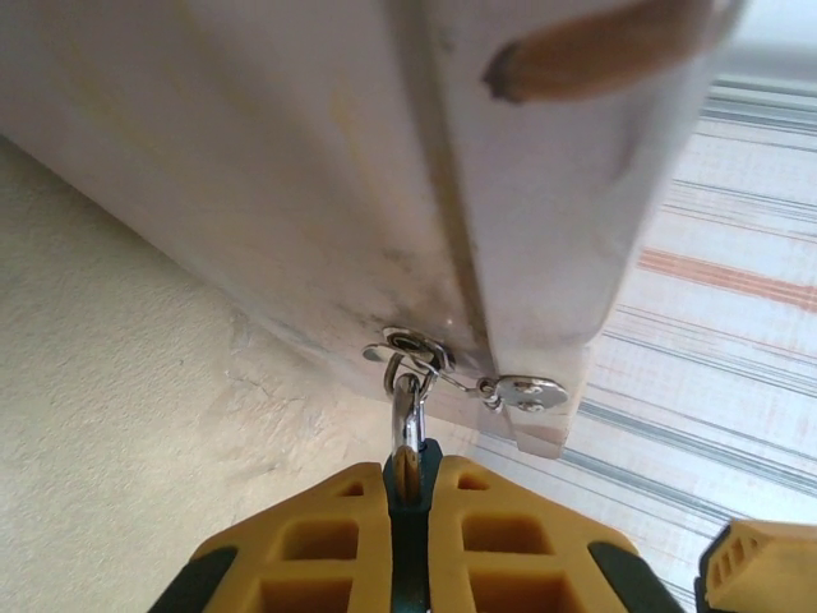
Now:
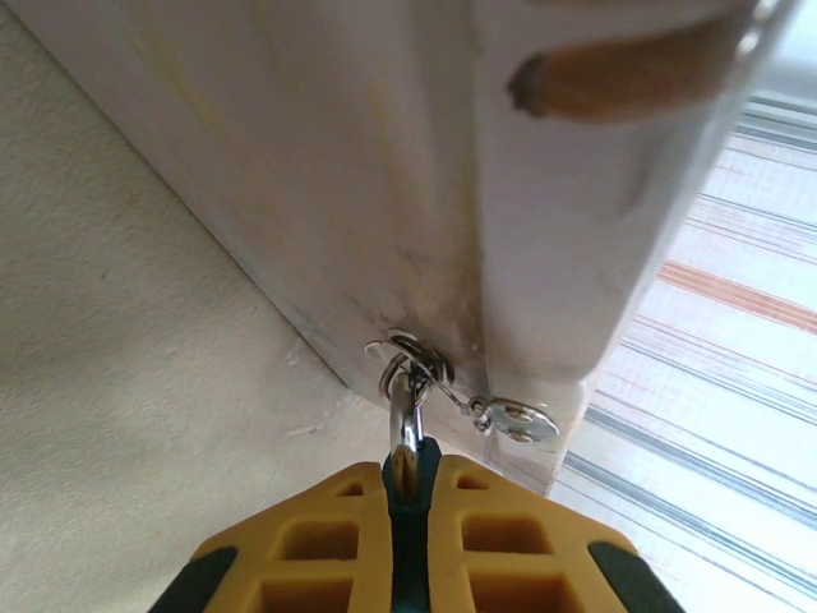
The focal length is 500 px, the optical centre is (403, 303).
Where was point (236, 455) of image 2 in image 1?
[185, 506]
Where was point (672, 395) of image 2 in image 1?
[648, 376]
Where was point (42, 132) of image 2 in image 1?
out of view
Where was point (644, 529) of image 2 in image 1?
[636, 511]
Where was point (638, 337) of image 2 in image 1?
[611, 323]
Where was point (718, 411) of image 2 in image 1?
[694, 387]
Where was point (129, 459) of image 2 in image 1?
[57, 532]
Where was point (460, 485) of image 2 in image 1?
on the gripper
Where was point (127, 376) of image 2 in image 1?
[40, 450]
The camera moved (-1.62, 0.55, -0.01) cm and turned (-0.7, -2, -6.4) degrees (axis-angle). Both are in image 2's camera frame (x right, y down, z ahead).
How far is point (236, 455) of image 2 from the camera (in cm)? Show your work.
Same point in image 1: (185, 506)
Lens distortion: small
Without the rotation = (185, 506) rotated by (0.7, 2, 6.4) degrees = (186, 472)
Parallax in x = 186 - 236 = -50 px
Pixels from centre = 186 - 403 = -217 px
Depth = (focal length * move right - pixels from centre * move ahead) / parallax = (500 * (-1.62) - (-217) * (-0.01)) / (-50) = (-810 - 2.17) / (-50) = -812.17 / (-50) = 16.2 cm
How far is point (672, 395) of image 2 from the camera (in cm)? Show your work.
Same point in image 1: (648, 376)
Lens distortion: small
Without the rotation = (648, 376) rotated by (0.7, 2, 6.4) degrees = (660, 399)
Parallax in x = 660 - 672 = -12 px
Pixels from centre = 660 - 403 = 257 px
Depth = (focal length * move right - pixels from centre * move ahead) / parallax = (500 * (-1.62) - 257 * (-0.01)) / (-12) = (-810 - (-2.57)) / (-12) = -807.43 / (-12) = 67.3 cm
